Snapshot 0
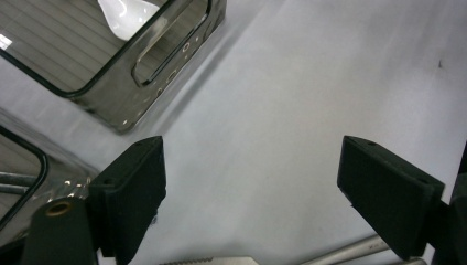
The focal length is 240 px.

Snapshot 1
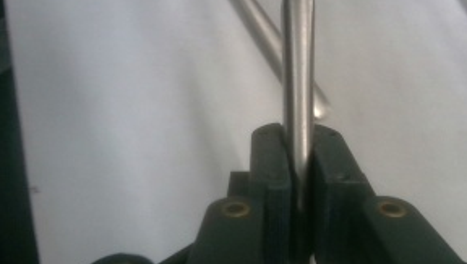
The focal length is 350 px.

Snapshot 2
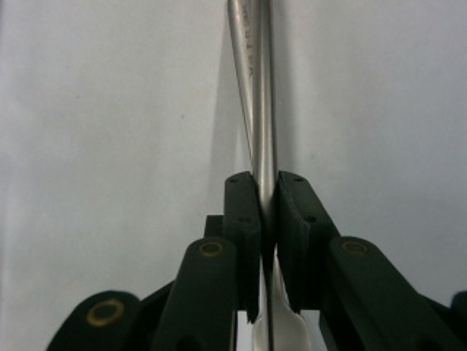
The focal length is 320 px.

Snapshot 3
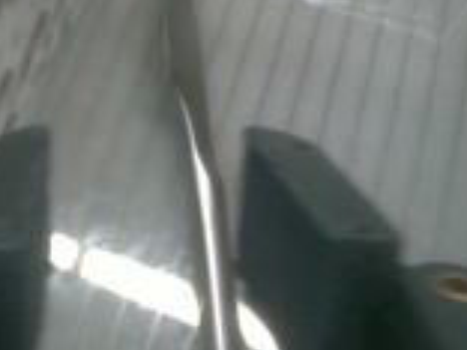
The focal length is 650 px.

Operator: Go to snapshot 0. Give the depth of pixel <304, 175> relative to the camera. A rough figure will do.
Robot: 19cm
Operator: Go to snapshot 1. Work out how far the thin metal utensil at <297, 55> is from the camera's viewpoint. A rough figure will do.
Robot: 9cm
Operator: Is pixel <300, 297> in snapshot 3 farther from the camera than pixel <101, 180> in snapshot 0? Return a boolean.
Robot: True
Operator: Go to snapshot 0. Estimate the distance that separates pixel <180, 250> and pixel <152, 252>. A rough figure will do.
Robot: 2cm
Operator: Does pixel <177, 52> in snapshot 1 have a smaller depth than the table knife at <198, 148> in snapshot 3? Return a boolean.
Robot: True
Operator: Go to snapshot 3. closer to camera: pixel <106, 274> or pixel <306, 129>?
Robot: Pixel <106, 274>
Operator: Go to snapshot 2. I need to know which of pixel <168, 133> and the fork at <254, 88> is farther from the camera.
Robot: Pixel <168, 133>
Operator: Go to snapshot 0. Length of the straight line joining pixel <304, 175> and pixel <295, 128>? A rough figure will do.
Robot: 4cm
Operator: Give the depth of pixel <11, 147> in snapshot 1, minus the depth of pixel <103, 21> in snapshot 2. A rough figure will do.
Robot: 5cm
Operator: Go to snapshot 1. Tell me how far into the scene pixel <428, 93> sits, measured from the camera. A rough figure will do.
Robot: 17cm
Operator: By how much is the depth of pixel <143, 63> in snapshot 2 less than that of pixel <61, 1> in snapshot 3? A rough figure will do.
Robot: 7cm
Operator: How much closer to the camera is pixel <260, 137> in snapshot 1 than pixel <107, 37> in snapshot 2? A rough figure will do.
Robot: 4cm
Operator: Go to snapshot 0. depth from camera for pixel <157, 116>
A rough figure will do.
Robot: 20cm
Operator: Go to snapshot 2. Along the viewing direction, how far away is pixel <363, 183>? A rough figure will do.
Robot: 13cm
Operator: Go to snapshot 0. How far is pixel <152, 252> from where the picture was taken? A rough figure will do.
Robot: 17cm
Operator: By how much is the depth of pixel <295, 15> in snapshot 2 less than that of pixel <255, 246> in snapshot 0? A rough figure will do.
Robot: 5cm
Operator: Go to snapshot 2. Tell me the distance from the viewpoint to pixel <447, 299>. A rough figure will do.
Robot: 12cm
